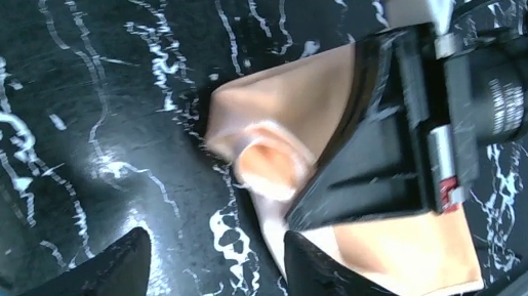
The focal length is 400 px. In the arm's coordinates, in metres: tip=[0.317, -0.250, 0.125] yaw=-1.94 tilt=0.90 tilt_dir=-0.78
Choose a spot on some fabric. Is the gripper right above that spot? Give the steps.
Fabric: pixel (420, 257)
Going straight down, the gripper lands at: (140, 208)
Gap right in the image: about 0.257 m
Gap up in the image: about -0.056 m
Image right, in the arm's axes = (cos(yaw), sin(yaw)) = (cos(-1.94), sin(-1.94)) = (-0.361, -0.933)
Image up, in the arm's axes = (-sin(yaw), cos(yaw)) = (0.933, -0.361)
Move = gap right * image right + gap up * image up = 0.257 * (-0.361, -0.933) + (-0.056) * (0.933, -0.361) = (-0.145, -0.220) m
Goal = tip + move = (0.317, -0.250) + (-0.145, -0.220) = (0.172, -0.470) m
Length of the move = sqrt((-0.145)^2 + (-0.220)^2) = 0.263 m
Lined up (within 0.02 m)? 0.263 >= 0.02, so no
